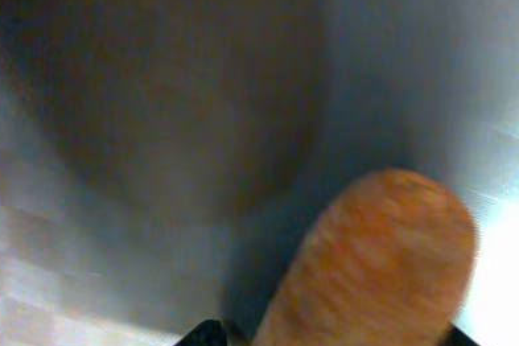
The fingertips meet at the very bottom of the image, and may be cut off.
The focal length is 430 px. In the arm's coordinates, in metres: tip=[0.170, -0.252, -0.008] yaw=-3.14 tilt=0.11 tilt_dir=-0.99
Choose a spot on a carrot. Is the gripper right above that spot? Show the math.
Carrot: at (369, 295)
Going straight down, the gripper lands at: (316, 342)
Error right in the image ≈ 0.009 m
Error up in the image ≈ 0.023 m
Image right, in the arm's axes = (cos(yaw), sin(yaw)) = (cos(-3.14), sin(-3.14)) = (-1.000, -0.002)
Image up, in the arm's axes = (-sin(yaw), cos(yaw)) = (0.002, -1.000)
Move = error right × image right + error up × image up = 0.009 × (-1.000, -0.002) + 0.023 × (0.002, -1.000) = (-0.009, -0.023) m
New position = tip + move = (0.170, -0.252) + (-0.009, -0.023) = (0.161, -0.275) m
Length of the move = √((-0.009)² + (-0.023)²) = 0.025 m
Lined up (within 0.02 m)? 0.025 ≥ 0.02, so no
